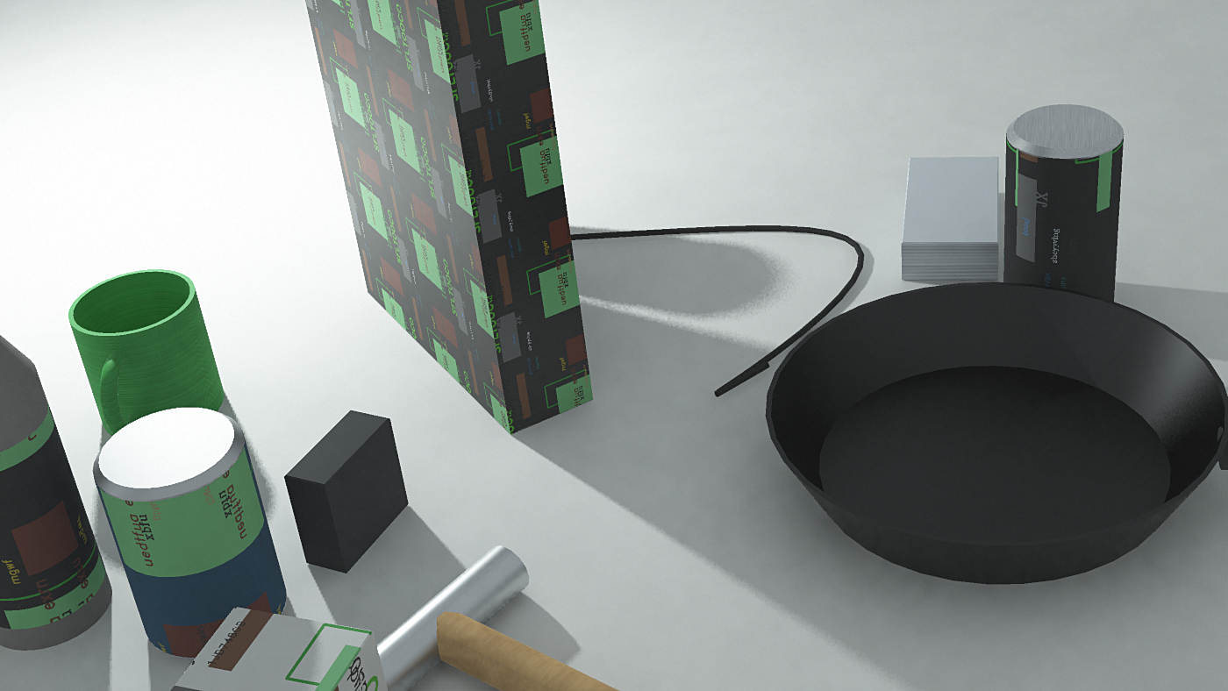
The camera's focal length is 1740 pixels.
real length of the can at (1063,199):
10.8 cm
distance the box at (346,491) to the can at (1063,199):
43.7 cm
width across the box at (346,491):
7.4 cm
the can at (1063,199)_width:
6.5 cm
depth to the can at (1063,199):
99.6 cm
